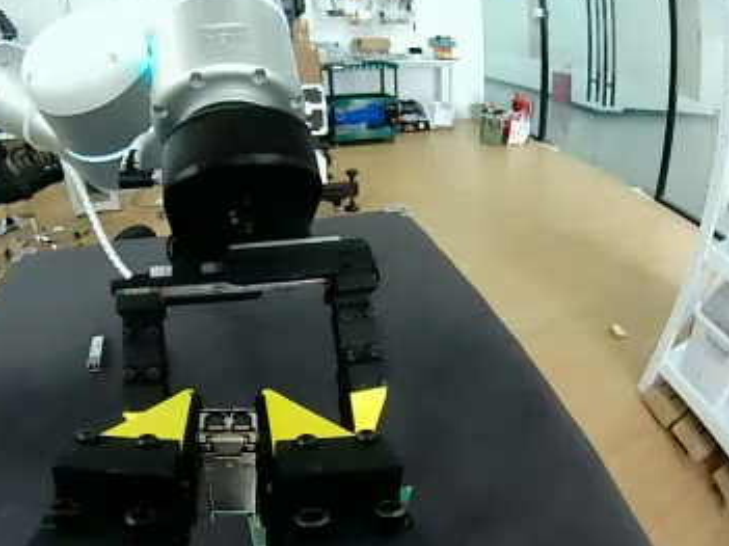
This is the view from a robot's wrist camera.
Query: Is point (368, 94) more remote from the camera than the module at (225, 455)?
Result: yes
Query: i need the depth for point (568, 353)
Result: ~5.0 feet
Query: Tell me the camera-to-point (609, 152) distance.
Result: ~10.8 feet
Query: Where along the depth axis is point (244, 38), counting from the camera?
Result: ~0.7 feet
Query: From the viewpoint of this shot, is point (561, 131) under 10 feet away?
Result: no
